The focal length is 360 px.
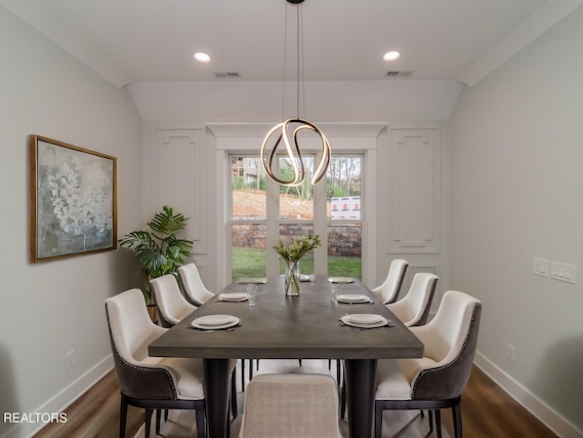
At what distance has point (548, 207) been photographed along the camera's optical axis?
236 centimetres

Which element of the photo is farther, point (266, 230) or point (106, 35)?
point (266, 230)

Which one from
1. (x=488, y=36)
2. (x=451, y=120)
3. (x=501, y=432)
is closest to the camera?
(x=501, y=432)

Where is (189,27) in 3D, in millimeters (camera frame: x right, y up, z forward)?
(-733, 1376, 2590)

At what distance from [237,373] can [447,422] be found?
1.72 metres

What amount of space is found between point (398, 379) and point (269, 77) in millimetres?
2936

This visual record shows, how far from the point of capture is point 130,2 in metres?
2.29

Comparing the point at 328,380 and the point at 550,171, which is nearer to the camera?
the point at 328,380

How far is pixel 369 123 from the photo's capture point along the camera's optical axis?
157 inches

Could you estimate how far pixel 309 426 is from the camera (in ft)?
3.67

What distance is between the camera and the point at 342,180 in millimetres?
4361

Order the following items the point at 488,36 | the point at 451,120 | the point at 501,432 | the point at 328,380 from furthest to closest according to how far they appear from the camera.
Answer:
the point at 451,120 > the point at 488,36 > the point at 501,432 > the point at 328,380

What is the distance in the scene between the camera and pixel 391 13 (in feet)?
7.84

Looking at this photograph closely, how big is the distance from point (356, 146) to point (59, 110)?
2803 millimetres

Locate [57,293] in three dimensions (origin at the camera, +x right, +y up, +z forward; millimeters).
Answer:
(-1685, -541, 2635)

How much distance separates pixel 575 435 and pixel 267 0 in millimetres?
3224

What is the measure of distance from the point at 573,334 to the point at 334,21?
2554 mm

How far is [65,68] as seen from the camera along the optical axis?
273 centimetres

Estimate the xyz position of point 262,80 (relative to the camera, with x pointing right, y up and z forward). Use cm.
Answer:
(-29, 142, 367)

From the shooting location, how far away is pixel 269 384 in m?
1.09

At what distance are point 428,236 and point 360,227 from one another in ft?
2.62

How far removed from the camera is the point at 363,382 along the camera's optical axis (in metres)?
1.68

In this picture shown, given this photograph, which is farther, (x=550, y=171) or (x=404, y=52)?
(x=404, y=52)
